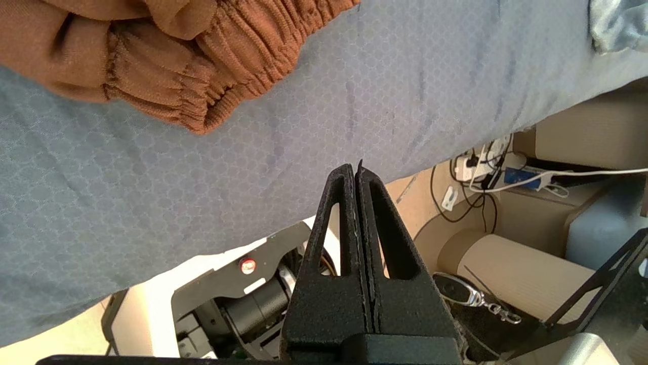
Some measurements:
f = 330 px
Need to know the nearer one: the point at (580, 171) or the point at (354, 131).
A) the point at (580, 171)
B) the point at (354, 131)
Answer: B)
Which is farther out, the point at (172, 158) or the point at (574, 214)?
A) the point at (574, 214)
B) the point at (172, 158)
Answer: A)
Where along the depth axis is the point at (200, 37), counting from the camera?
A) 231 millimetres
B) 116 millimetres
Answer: B)
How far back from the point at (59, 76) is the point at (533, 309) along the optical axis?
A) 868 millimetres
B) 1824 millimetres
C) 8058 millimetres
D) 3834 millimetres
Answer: A)
